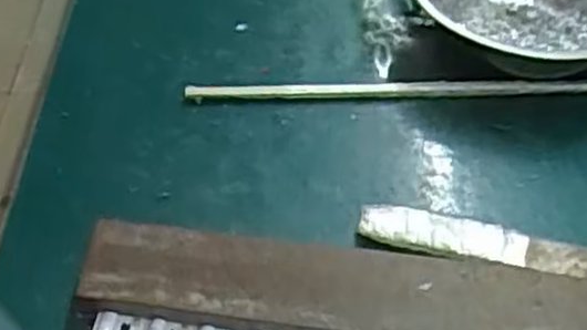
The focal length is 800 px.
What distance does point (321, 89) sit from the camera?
1.367 ft

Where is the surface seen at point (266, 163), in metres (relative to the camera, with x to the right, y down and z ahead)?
(-0.013, -0.001, 0.384)

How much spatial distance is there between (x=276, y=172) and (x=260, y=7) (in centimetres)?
13.0

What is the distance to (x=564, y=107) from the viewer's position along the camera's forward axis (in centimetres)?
42.0

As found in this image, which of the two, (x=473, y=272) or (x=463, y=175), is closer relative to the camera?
(x=473, y=272)

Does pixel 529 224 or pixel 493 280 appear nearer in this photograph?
pixel 493 280

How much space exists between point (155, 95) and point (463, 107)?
16.0 cm

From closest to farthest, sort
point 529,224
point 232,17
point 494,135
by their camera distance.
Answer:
point 529,224, point 494,135, point 232,17

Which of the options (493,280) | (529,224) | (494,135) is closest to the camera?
(493,280)

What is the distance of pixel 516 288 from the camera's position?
0.313 m

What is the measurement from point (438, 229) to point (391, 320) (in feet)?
0.203

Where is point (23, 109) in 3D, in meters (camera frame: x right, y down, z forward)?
(-0.445, -0.092, 1.289)

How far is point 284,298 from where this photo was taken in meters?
0.310

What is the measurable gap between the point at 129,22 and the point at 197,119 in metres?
0.101

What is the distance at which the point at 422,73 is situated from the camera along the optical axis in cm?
42.1

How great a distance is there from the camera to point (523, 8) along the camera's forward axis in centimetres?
46.9

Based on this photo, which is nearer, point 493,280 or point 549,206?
point 493,280

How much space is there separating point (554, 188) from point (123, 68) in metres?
0.230

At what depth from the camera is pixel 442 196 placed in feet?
1.226

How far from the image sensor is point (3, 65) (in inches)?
56.21

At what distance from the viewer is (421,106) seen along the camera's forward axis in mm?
413

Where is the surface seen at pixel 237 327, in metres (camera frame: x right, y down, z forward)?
(-0.022, 0.063, 0.314)

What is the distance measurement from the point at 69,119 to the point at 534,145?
0.766 feet
